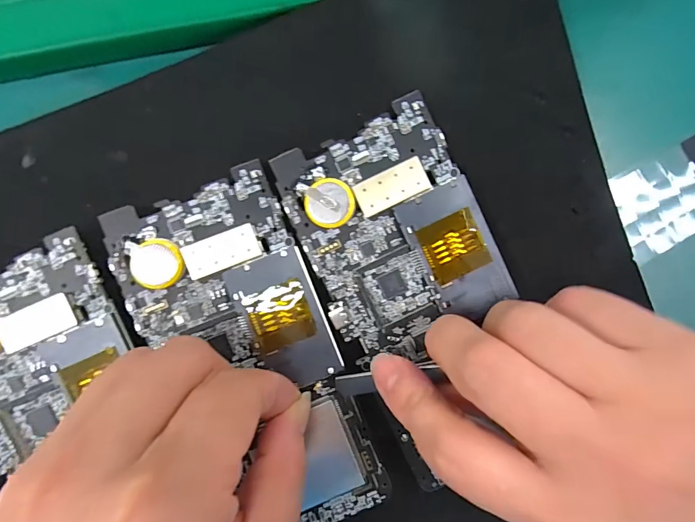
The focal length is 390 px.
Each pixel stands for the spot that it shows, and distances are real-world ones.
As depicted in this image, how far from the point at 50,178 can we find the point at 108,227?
0.037 m

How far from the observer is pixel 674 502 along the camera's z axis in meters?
0.099

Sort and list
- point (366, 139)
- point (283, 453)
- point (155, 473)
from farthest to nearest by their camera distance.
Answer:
point (366, 139)
point (283, 453)
point (155, 473)

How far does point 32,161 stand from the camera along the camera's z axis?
18.1cm

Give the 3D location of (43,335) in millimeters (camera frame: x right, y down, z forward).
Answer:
(-123, 30, 172)

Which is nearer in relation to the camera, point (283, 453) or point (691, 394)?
point (691, 394)

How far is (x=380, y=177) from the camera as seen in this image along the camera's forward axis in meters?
0.162

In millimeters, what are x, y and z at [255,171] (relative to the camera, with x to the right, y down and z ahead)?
(-38, -38, 171)

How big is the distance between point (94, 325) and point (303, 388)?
0.294ft

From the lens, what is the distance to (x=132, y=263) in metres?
0.170

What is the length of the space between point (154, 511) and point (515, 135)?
0.178m

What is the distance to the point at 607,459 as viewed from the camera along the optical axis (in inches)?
3.96

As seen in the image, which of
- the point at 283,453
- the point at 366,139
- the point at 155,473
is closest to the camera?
the point at 155,473

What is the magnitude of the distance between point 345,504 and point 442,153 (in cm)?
15.7

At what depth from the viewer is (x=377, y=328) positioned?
0.554 feet

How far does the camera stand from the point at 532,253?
6.69 inches

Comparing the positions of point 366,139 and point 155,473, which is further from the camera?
point 366,139

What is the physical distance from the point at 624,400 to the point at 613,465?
1.8 centimetres

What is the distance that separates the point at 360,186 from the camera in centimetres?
16.2

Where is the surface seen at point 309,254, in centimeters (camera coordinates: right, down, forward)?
(-1.5, -0.3, 16.7)

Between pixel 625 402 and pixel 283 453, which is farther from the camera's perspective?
pixel 283 453

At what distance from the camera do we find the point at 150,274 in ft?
0.556

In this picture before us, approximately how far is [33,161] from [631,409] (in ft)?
0.792
